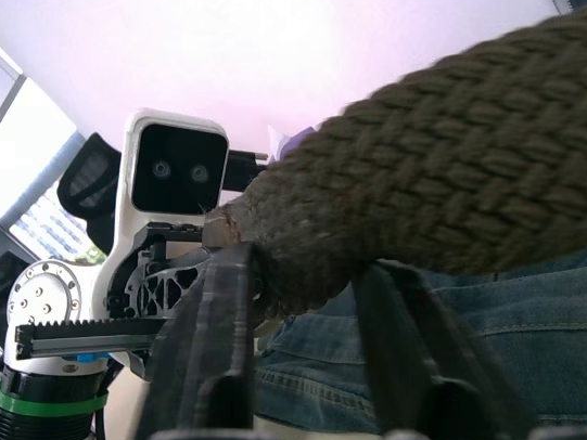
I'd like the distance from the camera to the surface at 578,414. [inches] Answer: 8.4 inches
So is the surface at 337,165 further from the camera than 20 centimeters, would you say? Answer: no
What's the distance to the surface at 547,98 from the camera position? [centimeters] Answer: 7.4 centimeters
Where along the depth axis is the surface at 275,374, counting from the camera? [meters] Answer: 0.386 meters
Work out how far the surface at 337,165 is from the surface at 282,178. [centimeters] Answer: 1.5 centimeters
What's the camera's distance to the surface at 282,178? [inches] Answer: 3.7 inches
